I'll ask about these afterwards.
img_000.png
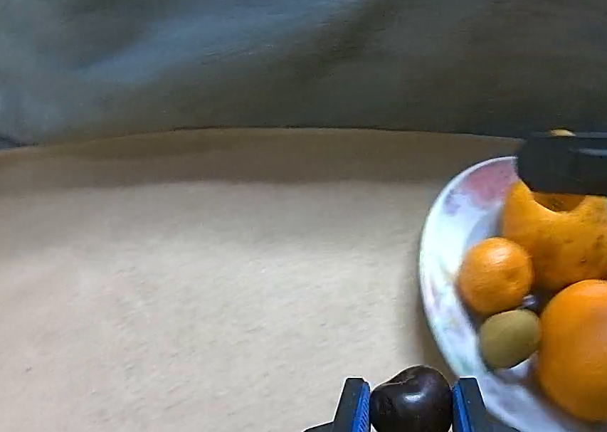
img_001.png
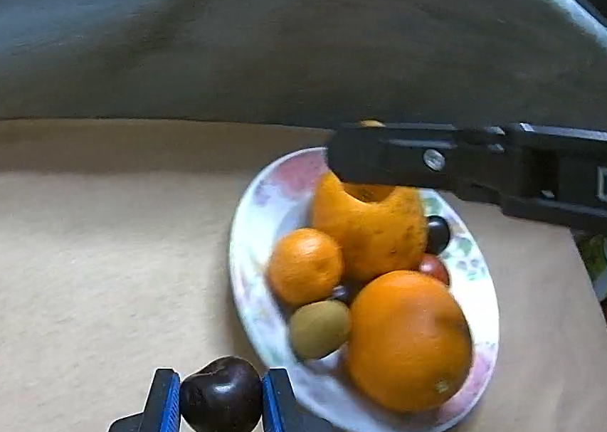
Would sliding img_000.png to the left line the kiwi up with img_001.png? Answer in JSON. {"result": "yes"}
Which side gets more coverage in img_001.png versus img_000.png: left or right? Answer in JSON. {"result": "right"}
